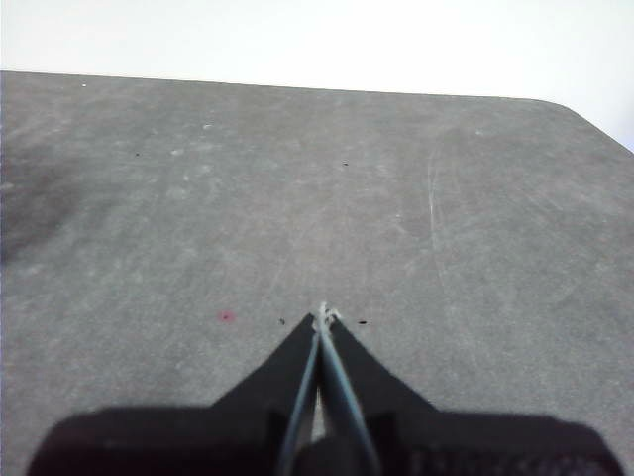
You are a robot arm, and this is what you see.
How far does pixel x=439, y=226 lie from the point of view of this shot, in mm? 402 mm.
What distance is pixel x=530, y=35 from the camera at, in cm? 68 cm.
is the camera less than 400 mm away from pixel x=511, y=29 No.
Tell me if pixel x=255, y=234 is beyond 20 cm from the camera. Yes.
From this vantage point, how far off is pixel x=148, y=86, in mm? 676 mm.
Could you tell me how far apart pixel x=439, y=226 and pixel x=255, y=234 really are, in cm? 16 cm.
